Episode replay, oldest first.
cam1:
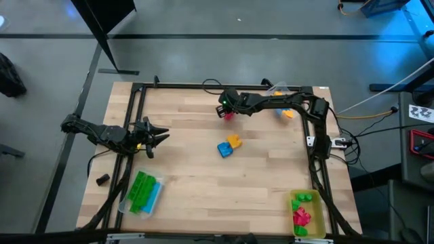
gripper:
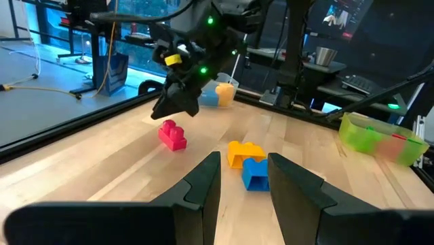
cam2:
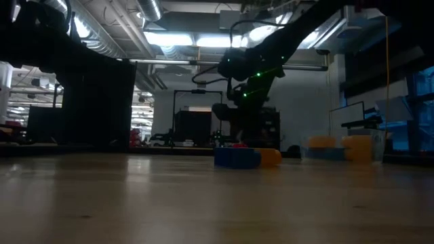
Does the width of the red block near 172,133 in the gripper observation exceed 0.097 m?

no

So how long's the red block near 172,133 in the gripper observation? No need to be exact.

0.07 m

